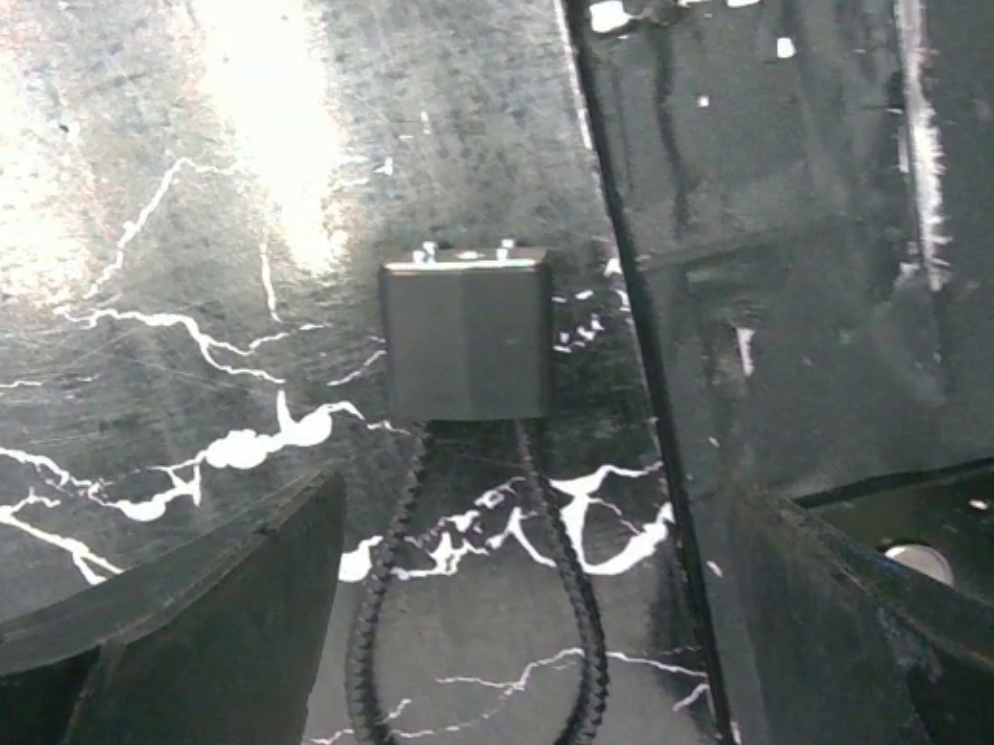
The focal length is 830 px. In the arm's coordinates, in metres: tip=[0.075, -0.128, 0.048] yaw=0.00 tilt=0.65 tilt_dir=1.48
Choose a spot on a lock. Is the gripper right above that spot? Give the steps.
Lock: at (468, 338)
Where the gripper would land: (523, 437)
Error right in the image ≈ -0.012 m
Error up in the image ≈ 0.026 m
Image right, in the arm's axes = (cos(yaw), sin(yaw)) = (cos(0.00), sin(0.00)) = (1.000, 0.000)
Image up, in the arm's axes = (-sin(yaw), cos(yaw)) = (0.000, 1.000)
Move = error right × image right + error up × image up = -0.012 × (1.000, 0.000) + 0.026 × (0.000, 1.000) = (-0.012, 0.026) m
New position = tip + move = (0.075, -0.128) + (-0.012, 0.026) = (0.063, -0.102) m
Length of the move = √((-0.012)² + 0.026²) = 0.029 m
Lined up (within 0.02 m)? 0.029 ≥ 0.02, so no
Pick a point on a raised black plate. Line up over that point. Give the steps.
Raised black plate: at (820, 215)
Where the gripper would land: (523, 437)
Error right in the image ≈ 0.064 m
Error up in the image ≈ 0.049 m
Image right, in the arm's axes = (cos(yaw), sin(yaw)) = (cos(0.00), sin(0.00)) = (1.000, 0.000)
Image up, in the arm's axes = (-sin(yaw), cos(yaw)) = (0.000, 1.000)
Move = error right × image right + error up × image up = 0.064 × (1.000, 0.000) + 0.049 × (0.000, 1.000) = (0.064, 0.049) m
New position = tip + move = (0.075, -0.128) + (0.064, 0.049) = (0.139, -0.079) m
Length of the move = √(0.064² + 0.049²) = 0.081 m
Lined up to begin with (within 0.02 m)? 0.081 ≥ 0.02, so no
